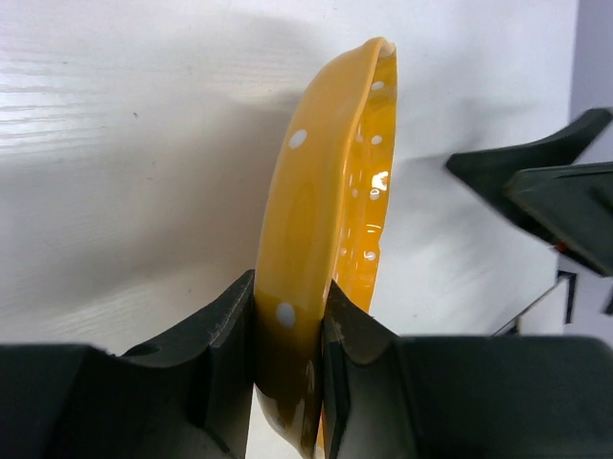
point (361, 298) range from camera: 26 cm
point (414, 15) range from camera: 30 cm
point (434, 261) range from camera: 37 cm
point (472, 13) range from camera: 35 cm
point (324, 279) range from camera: 11 cm
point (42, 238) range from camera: 17 cm
